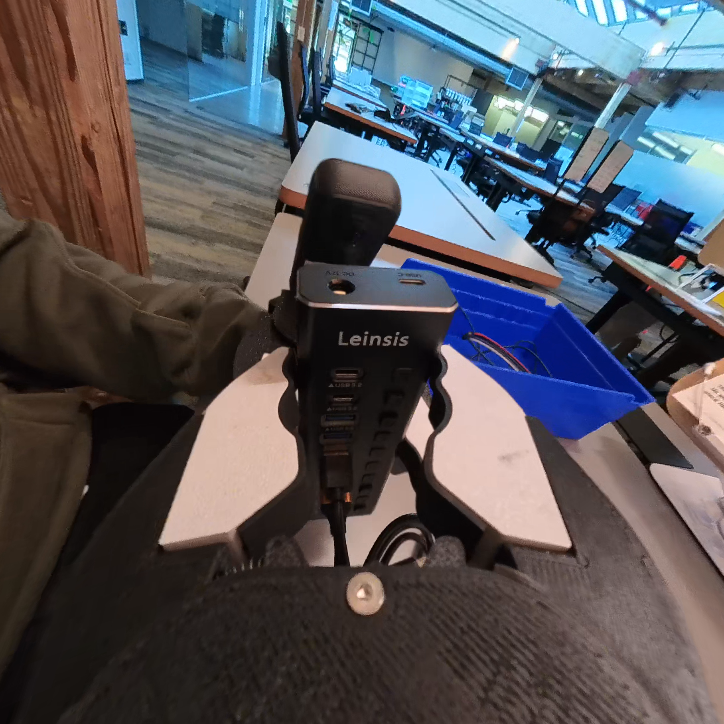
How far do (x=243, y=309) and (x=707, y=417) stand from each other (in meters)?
0.497

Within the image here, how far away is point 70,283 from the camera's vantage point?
22.9cm

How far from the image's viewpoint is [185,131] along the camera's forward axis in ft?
10.983

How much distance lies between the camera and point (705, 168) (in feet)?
15.677

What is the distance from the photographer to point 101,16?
55.0cm

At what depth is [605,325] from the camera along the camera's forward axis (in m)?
2.413

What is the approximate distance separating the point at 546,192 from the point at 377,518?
342.7 cm

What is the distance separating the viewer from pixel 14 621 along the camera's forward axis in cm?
16.6

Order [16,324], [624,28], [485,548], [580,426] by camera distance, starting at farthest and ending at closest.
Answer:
[624,28], [580,426], [16,324], [485,548]

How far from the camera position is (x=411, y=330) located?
108 millimetres

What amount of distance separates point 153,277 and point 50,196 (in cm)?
100.0

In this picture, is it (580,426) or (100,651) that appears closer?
(100,651)

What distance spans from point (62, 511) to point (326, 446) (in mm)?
200

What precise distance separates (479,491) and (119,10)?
5715 mm

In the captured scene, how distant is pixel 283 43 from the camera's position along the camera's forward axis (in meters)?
0.908

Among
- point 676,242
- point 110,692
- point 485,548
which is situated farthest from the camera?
point 676,242

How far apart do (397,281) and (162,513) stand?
0.092 meters

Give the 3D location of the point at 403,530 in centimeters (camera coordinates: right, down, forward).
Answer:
(3.3, 13.1, 24.5)

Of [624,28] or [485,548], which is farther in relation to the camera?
[624,28]

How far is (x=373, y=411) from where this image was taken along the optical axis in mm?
131

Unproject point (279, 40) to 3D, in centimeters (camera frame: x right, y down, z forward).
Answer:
(-22.5, -87.9, 90.8)

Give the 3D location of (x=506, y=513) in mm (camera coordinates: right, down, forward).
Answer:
(30, 31, 65)

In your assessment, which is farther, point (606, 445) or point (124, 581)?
point (606, 445)
